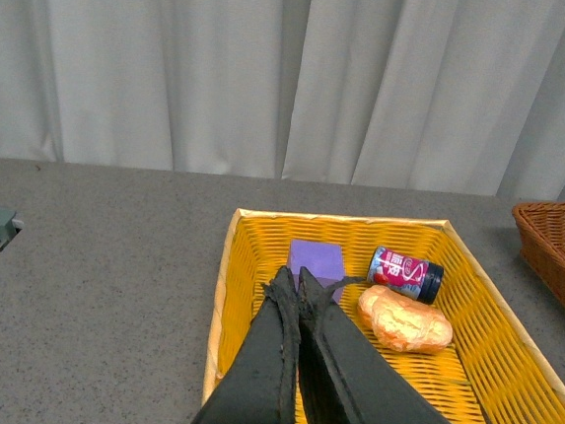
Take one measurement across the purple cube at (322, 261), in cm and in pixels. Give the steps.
Real span ≈ 6.3 cm
Edge pixels: (287, 265), (342, 260)
Apparent span = √((342 − 287)² + (265 − 260)²) = 55 px
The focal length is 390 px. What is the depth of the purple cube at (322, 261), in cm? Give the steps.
Depth = focal length × real span / apparent span = 390 × 6.3 / 55 = 44.7 cm
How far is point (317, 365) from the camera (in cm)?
7.7
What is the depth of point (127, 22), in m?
0.588
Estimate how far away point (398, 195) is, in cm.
69.8
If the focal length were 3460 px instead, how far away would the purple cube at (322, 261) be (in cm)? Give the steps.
Depth = focal length × real span / apparent span = 3460 × 6.3 / 55 = 396.3 cm
